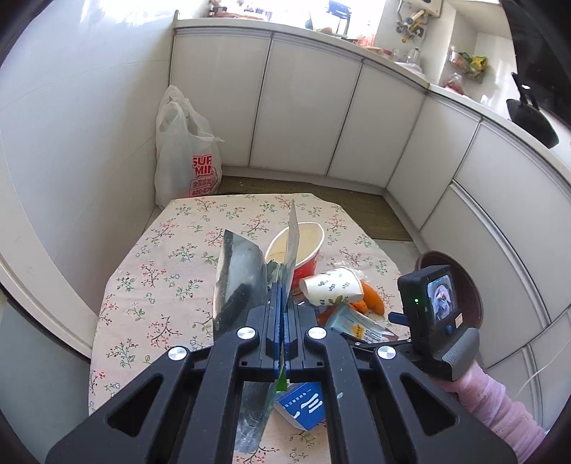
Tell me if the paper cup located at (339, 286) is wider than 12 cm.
no
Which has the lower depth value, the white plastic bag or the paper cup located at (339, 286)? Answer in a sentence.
Weighing the white plastic bag against the paper cup located at (339, 286) for camera distance, the nearer is the paper cup.
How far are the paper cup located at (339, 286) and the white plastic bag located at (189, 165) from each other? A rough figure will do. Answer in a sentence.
The distance separating the paper cup located at (339, 286) and the white plastic bag located at (189, 165) is roughly 71 cm.
